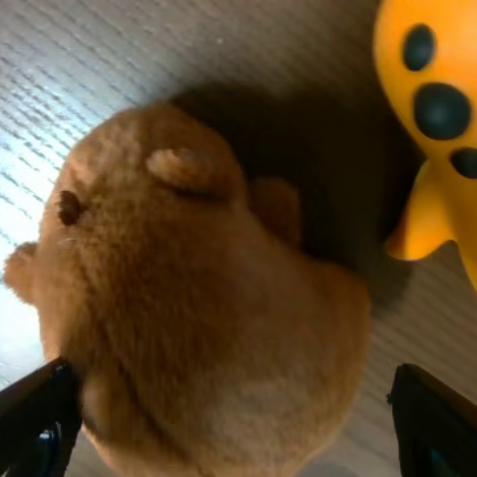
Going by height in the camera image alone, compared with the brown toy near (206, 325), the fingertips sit lower.
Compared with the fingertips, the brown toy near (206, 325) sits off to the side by 7mm left.
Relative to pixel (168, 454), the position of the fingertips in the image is higher.
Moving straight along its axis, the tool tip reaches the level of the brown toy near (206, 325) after 8mm.
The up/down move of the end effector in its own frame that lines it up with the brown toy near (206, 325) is 13mm up.
